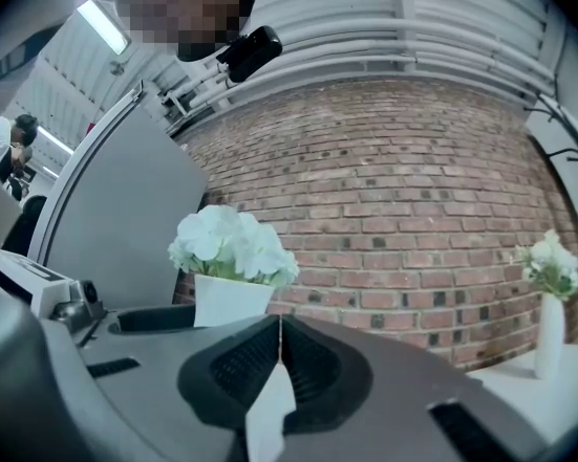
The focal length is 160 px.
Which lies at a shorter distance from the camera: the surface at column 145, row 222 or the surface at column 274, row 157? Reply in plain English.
The surface at column 145, row 222 sits closer.
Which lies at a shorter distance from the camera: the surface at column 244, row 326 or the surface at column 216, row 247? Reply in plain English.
The surface at column 244, row 326 sits closer.
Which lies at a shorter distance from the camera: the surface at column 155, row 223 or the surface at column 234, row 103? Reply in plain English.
The surface at column 155, row 223 sits closer.
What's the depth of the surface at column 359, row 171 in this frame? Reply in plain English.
Somewhere near 590 mm.
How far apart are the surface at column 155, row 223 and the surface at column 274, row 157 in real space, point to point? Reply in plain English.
I'd say 625 mm.
